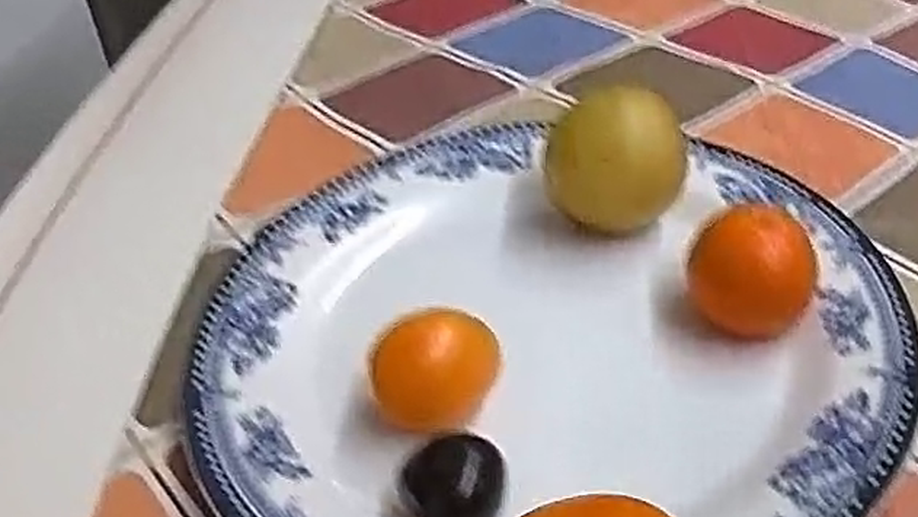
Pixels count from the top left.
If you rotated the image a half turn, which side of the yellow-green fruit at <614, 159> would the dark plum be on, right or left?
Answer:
right
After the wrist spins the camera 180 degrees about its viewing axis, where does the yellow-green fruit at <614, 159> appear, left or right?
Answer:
left
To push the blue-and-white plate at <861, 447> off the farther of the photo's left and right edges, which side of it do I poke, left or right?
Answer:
right
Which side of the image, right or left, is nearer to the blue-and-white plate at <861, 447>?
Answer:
right
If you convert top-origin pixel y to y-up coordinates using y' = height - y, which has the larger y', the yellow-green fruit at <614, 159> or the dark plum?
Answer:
the yellow-green fruit
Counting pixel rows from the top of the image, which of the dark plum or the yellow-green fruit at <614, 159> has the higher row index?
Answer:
the dark plum
